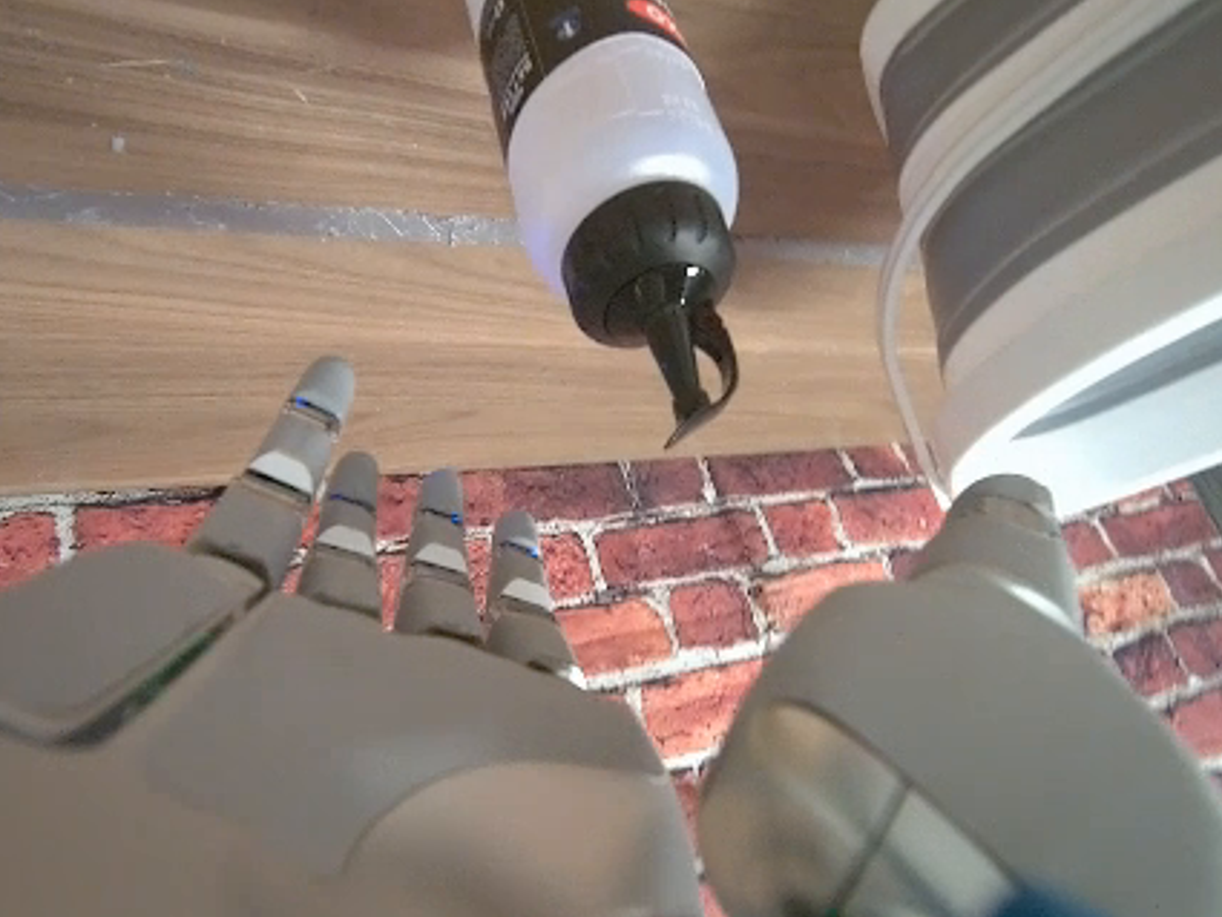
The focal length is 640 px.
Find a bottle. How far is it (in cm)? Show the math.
Pixel: (611, 133)
Edge pixels: (517, 206), (732, 155)
Size in the image = √((732 - 517)² + (206 - 155)²) = 221 px
Actual size ≈ 5.6 cm
Depth = focal length × actual size / size in the image = 640 × 5.6 / 221 = 16.2 cm
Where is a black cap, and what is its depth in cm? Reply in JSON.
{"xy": [648, 257], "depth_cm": 15.3}
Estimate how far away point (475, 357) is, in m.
0.44
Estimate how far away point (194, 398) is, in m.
0.41
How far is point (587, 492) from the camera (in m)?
0.61
